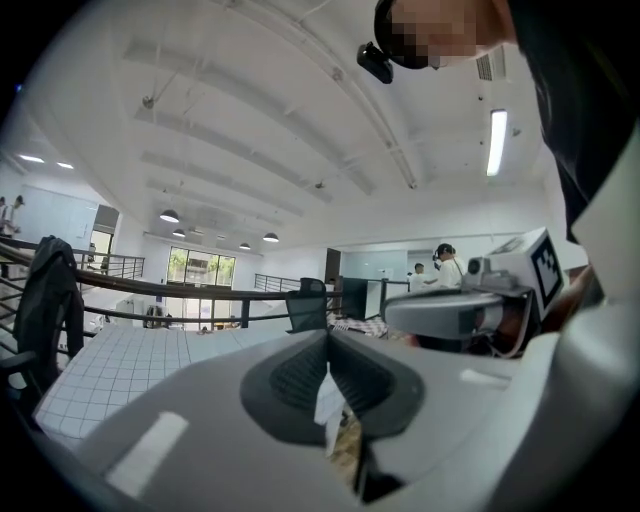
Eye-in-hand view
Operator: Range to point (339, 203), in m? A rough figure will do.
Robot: roughly 4.04 metres
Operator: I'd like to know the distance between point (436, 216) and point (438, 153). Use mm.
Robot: roughly 1236 millimetres
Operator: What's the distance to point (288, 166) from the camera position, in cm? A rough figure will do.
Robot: roughly 283 centimetres
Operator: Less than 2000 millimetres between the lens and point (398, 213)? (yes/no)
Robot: no
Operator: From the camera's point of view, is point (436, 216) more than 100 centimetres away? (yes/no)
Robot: yes
